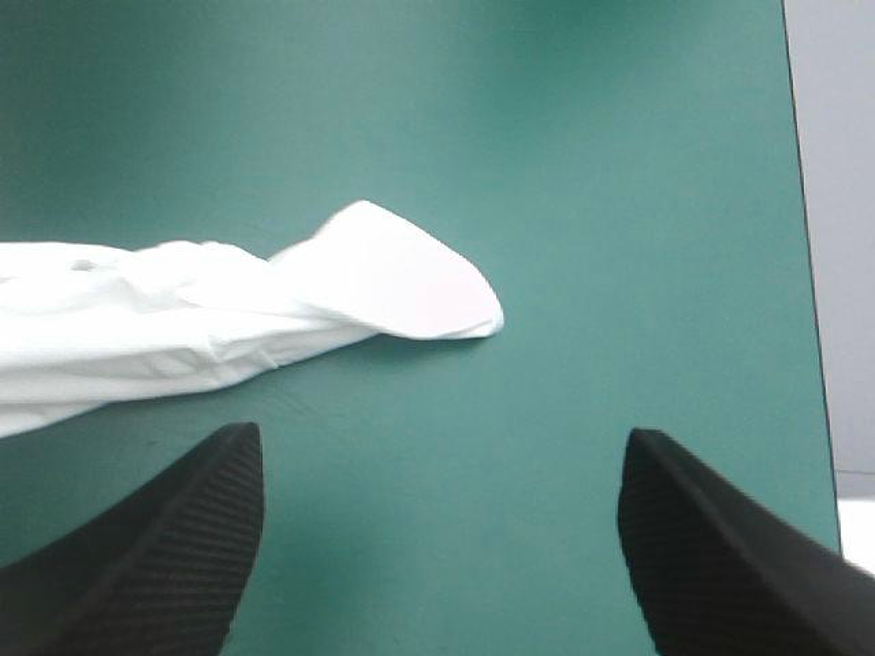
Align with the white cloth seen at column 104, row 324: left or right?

left

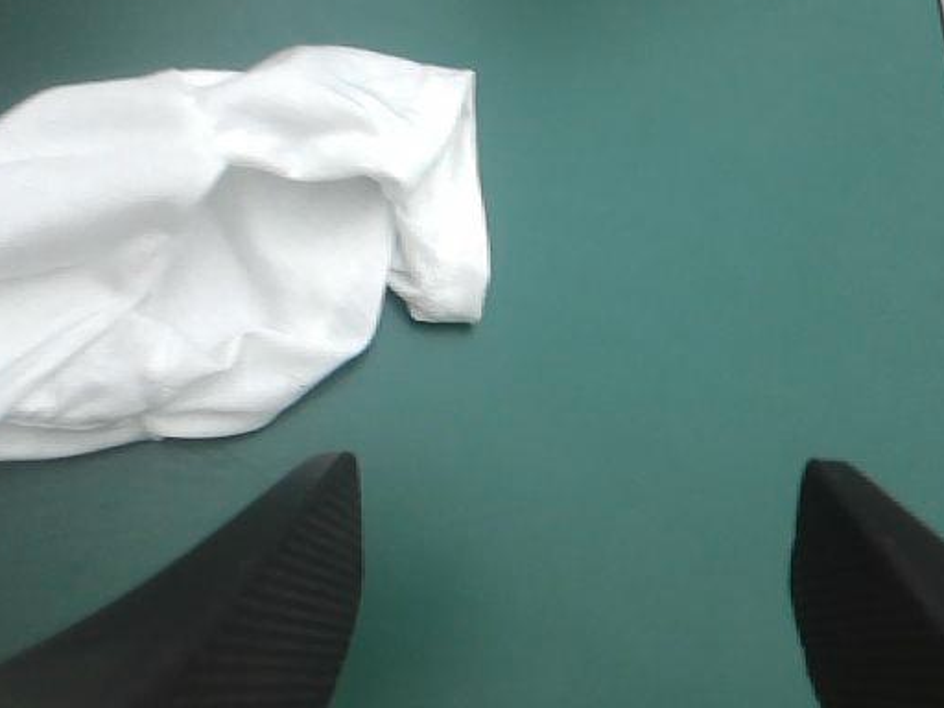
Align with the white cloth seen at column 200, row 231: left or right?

left

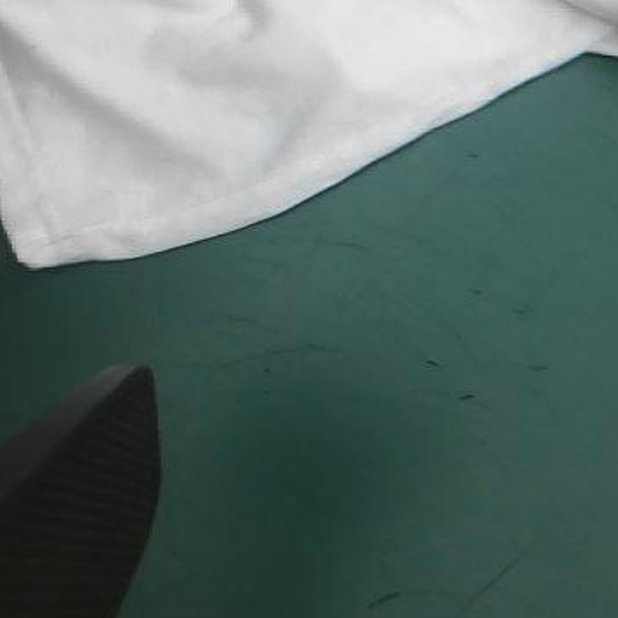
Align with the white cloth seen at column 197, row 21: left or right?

left

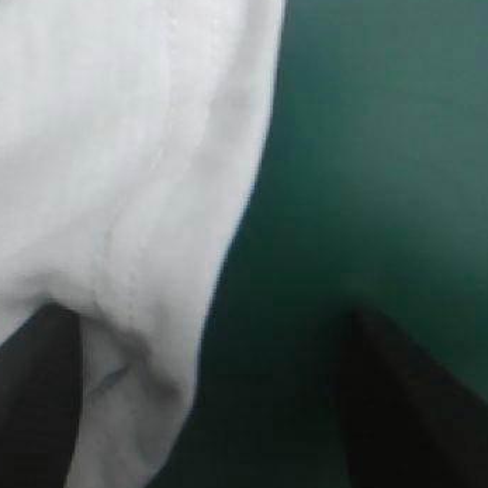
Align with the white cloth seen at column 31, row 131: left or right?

left

